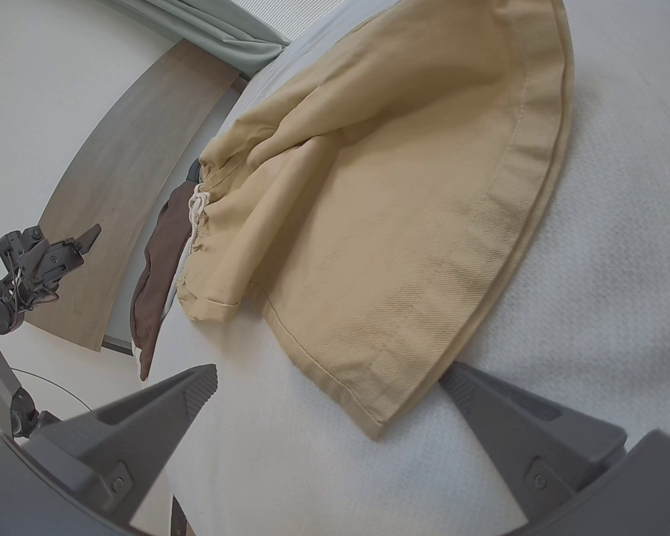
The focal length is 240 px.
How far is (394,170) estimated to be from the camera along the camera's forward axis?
4.55 inches

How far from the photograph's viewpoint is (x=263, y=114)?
0.19 metres

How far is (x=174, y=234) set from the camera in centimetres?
40.2

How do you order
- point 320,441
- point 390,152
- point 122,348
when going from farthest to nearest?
1. point 122,348
2. point 390,152
3. point 320,441

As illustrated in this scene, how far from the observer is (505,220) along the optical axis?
2.81 inches

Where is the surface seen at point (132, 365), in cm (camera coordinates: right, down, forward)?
(-74.8, 38.2, 68.1)

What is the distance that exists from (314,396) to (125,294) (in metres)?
0.97

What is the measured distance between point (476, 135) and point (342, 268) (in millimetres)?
89

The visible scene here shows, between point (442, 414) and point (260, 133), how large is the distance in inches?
10.04

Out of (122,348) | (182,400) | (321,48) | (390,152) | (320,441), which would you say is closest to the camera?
(182,400)

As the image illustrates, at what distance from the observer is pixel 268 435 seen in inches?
4.49

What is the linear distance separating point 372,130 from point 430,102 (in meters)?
0.04

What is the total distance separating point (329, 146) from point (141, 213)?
3.108ft

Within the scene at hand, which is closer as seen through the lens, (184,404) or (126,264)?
(184,404)

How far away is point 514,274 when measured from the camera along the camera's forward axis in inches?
2.60

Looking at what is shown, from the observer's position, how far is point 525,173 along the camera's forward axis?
0.07 m

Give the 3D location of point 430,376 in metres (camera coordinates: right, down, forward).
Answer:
(0.032, 0.037, 0.075)

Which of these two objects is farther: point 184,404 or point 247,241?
point 247,241

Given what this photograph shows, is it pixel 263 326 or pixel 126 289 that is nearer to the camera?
pixel 263 326

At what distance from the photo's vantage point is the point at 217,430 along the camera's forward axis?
14.7 cm

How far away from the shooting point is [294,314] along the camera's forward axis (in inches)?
5.18

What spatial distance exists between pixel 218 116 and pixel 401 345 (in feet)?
4.29

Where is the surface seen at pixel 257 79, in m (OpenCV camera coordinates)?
(-0.329, -0.799, 0.803)
